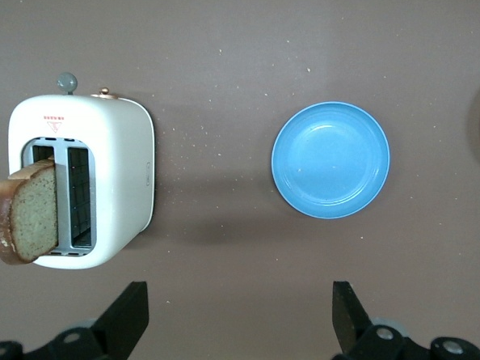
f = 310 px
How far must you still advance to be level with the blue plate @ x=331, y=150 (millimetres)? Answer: The forward offset of the blue plate @ x=331, y=150 from the gripper's fingertips along the tool axis is 380 mm.
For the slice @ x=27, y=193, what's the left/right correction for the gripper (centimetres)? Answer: Measured left/right from the fingertips, the slice @ x=27, y=193 sits 24.3 cm left.
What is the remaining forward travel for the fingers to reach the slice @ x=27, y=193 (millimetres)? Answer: In the gripper's forward direction, the gap from the tips to the slice @ x=27, y=193 measures 175 mm.
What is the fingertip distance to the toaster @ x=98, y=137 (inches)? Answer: The toaster @ x=98, y=137 lies roughly 11.7 in from the fingertips.
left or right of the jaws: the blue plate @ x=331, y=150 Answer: Horizontally, the blue plate @ x=331, y=150 is offset from the gripper to the right.
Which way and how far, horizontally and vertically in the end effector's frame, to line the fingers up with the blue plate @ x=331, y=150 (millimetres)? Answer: To center the blue plate @ x=331, y=150 on the tool axis, the gripper moves 130 mm right and 62 mm up.
